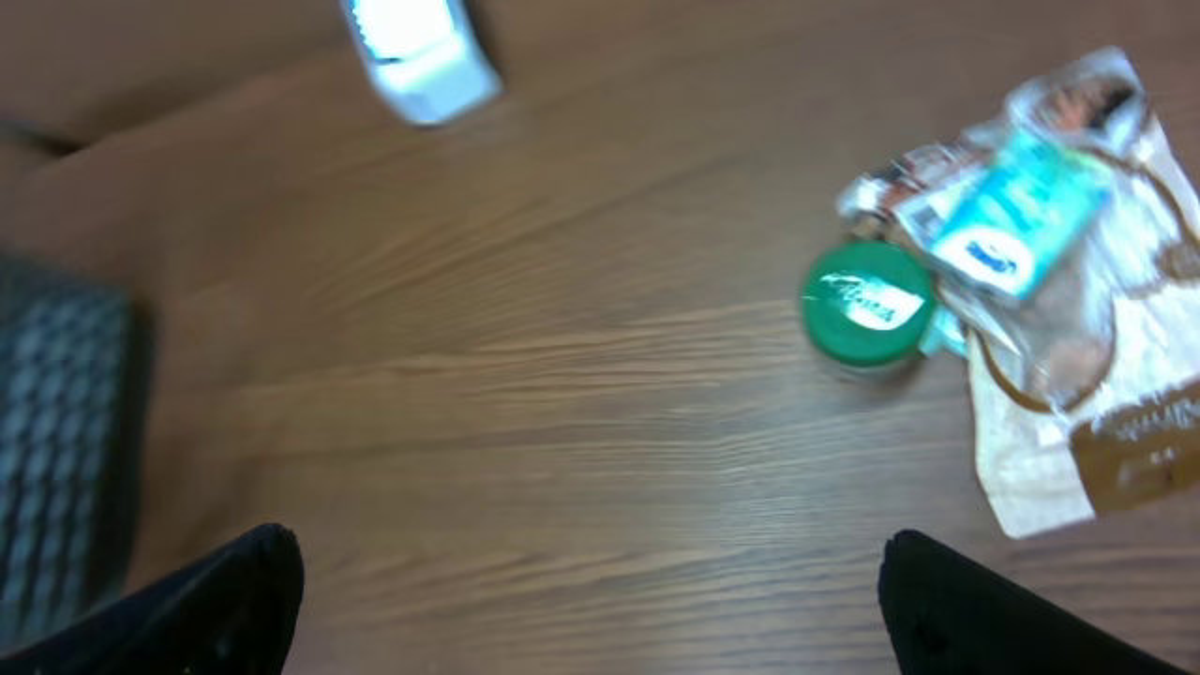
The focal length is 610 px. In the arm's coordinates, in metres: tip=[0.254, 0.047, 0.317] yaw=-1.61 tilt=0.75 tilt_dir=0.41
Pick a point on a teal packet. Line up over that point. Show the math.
Teal packet: pixel (1032, 207)
Going straight down, the gripper lands at: (787, 500)
Gap right in the picture ≈ 0.130 m
Gap up in the picture ≈ 0.140 m
Picture right, in the arm's axes = (cos(yaw), sin(yaw)) = (cos(-1.61), sin(-1.61)) = (-0.039, -0.999)
Picture up, in the arm's axes = (-sin(yaw), cos(yaw)) = (0.999, -0.039)
Move = gap right × picture right + gap up × picture up = 0.130 × (-0.039, -0.999) + 0.140 × (0.999, -0.039) = (0.135, -0.135) m
New position = tip + move = (0.254, 0.047) + (0.135, -0.135) = (0.389, -0.088) m
Length of the move = √(0.135² + (-0.135)²) = 0.191 m
Lined up already (within 0.02 m)? 0.191 ≥ 0.02, so no
